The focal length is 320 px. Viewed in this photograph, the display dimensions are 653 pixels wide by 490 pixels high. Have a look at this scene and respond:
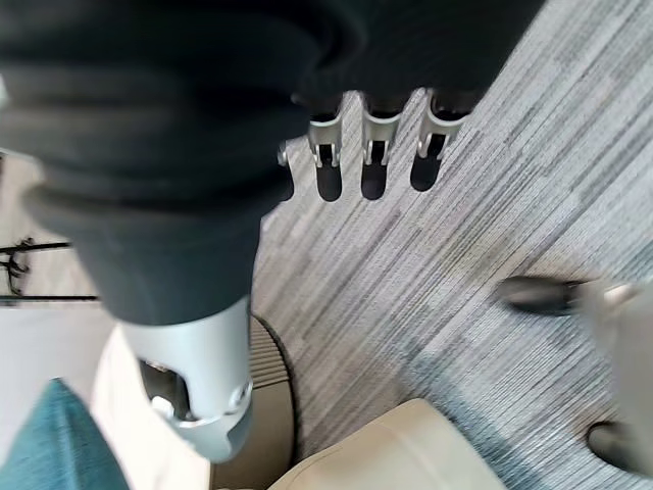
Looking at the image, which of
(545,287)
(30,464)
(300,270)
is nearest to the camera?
(30,464)

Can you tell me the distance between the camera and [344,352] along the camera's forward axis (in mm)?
754

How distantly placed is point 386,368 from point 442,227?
31.8cm

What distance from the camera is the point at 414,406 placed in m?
0.569

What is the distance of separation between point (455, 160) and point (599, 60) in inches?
10.29

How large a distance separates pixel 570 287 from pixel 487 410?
0.254m

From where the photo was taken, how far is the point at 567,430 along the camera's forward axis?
511mm

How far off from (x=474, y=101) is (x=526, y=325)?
1.904 ft

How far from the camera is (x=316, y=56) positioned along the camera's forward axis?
59mm

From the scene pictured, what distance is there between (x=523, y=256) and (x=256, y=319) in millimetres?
672

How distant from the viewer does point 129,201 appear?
0.155ft

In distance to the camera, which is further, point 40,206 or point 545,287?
point 545,287

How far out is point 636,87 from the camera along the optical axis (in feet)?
1.634

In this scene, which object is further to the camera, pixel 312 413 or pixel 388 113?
pixel 312 413

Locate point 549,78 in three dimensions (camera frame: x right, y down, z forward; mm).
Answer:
(422, -323, 570)

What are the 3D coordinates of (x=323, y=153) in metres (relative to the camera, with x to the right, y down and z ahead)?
(0.006, -0.053, 0.161)

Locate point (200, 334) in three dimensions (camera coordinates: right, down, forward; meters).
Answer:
(-0.021, 0.014, 0.060)

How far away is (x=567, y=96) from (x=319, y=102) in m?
0.654

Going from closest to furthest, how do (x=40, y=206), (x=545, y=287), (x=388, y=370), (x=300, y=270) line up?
(x=40, y=206)
(x=545, y=287)
(x=388, y=370)
(x=300, y=270)

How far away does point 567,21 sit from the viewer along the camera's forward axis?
22.08 inches

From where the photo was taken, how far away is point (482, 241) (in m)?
0.610

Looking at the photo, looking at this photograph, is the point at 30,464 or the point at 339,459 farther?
the point at 339,459

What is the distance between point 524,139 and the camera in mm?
584
